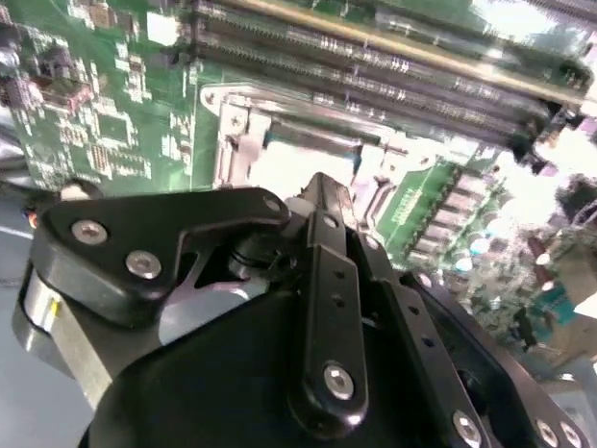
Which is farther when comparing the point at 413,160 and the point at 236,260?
the point at 413,160

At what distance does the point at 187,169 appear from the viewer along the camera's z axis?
190 millimetres

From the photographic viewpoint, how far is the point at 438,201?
0.595 ft

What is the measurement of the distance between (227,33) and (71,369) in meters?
0.121

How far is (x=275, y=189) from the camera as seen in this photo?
18.2cm

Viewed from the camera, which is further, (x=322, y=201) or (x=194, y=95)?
(x=194, y=95)

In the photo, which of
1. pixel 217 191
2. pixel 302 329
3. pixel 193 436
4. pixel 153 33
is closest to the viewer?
pixel 193 436

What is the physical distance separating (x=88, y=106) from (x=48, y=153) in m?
0.044

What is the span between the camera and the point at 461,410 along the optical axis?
0.069m

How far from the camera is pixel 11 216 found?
0.238 meters

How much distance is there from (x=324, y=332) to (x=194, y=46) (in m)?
0.120

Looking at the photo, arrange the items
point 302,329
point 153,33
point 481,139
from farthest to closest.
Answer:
point 481,139
point 153,33
point 302,329

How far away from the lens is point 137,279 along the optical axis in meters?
0.069

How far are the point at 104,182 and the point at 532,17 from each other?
0.204 m

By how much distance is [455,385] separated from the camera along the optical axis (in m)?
0.074

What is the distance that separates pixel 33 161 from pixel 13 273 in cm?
6.6

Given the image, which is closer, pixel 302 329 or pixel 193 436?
pixel 193 436

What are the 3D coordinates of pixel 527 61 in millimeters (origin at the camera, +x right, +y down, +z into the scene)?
(81, -58, 133)

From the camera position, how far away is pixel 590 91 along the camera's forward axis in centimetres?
11.9

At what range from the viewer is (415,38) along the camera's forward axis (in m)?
0.114

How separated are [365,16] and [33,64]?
0.144m

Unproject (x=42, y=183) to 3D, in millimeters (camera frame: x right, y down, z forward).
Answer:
(-144, -23, 211)

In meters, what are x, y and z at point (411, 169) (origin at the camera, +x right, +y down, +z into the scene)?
(0.051, -0.024, 0.171)
